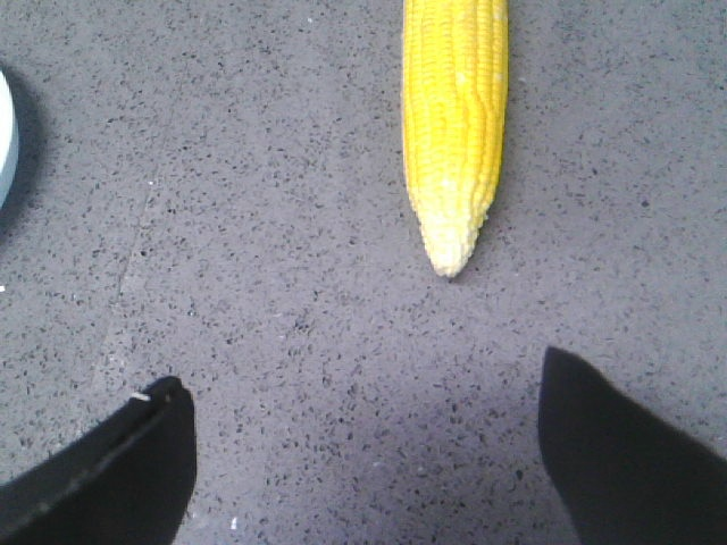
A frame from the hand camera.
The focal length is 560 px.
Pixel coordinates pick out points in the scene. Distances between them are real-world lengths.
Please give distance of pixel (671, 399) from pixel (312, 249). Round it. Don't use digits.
sixteen centimetres

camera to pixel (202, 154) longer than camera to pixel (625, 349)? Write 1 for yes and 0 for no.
1

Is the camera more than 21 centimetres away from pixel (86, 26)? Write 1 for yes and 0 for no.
1

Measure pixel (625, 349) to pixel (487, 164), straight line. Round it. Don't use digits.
ten centimetres

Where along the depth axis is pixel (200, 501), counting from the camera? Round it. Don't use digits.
twenty-one centimetres

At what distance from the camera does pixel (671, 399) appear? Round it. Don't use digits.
twenty-two centimetres

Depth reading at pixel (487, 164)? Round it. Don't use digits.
twenty-three centimetres

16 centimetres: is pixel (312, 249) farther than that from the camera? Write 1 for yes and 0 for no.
1

